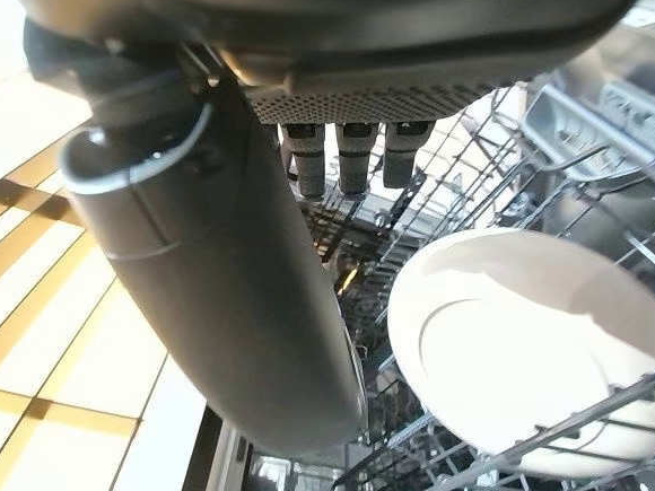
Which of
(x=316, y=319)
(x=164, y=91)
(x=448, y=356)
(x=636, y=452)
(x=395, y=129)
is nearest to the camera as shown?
(x=164, y=91)

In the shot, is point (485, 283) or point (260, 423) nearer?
point (260, 423)

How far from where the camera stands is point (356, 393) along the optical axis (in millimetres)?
87

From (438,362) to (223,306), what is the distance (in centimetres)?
26.8

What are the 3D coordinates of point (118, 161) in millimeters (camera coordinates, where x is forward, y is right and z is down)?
(47, -29, -12)

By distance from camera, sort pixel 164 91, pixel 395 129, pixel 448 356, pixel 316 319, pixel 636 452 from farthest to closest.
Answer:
pixel 448 356 > pixel 636 452 > pixel 395 129 > pixel 316 319 > pixel 164 91

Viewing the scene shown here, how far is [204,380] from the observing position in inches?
2.67

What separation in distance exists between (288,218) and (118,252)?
0.028 metres

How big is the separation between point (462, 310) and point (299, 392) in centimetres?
23.1

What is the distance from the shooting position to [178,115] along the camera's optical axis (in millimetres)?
47

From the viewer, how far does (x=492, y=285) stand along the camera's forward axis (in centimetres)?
25.6

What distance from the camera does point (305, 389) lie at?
72mm

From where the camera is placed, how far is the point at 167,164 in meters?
0.047

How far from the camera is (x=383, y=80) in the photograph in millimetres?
61

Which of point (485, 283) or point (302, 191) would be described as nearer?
point (302, 191)

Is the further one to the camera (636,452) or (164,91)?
(636,452)

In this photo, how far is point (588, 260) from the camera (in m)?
0.225

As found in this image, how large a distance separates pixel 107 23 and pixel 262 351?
54 mm

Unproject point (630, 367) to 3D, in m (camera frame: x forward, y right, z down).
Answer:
(0.204, 0.176, 0.071)

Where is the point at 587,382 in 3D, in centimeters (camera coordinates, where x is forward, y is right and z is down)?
(21.8, 16.1, 8.5)

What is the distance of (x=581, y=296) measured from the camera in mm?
223

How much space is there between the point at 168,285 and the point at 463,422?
292mm
